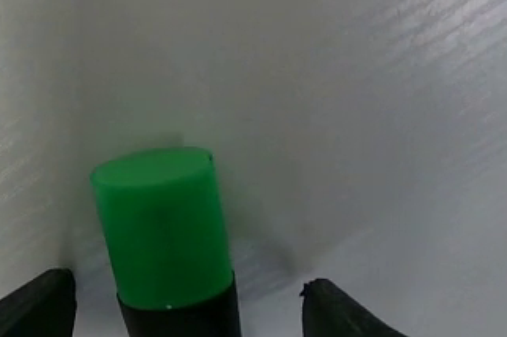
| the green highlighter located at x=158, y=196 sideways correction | left: 4 mm |
